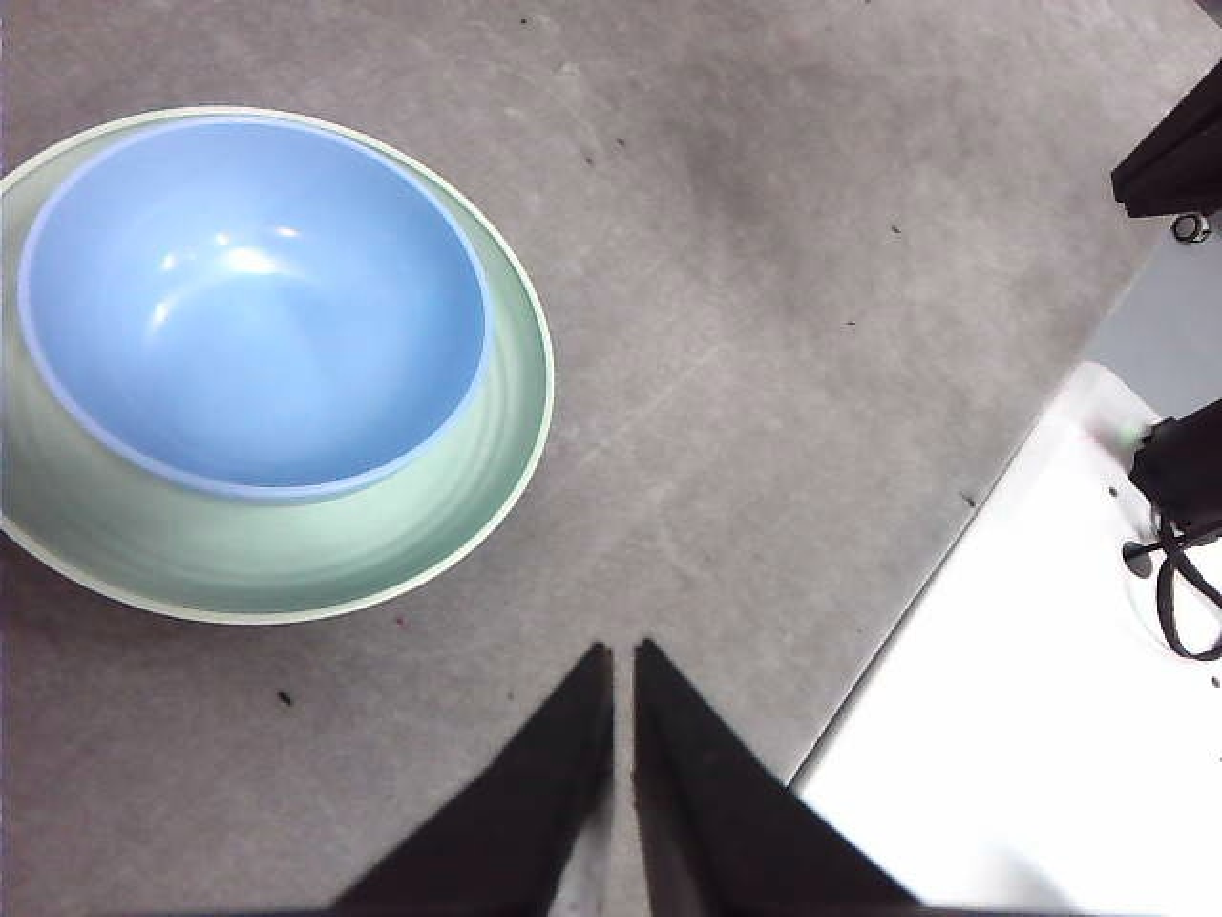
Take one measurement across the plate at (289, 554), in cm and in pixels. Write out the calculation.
Real size ≈ 15.9 cm
Edge pixels: (276, 111), (276, 623)
Size in pixels = 623 − 111 = 512 px
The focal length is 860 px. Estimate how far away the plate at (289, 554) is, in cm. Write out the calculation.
Distance = focal length × real size ÷ size in pixels = 860 × 15.9 ÷ 512 = 26.7 cm
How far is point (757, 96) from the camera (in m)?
0.490
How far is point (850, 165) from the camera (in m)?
0.499
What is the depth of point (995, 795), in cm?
37.0
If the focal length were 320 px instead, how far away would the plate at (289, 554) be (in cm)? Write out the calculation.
Distance = focal length × real size ÷ size in pixels = 320 × 15.9 ÷ 512 = 9.9 cm
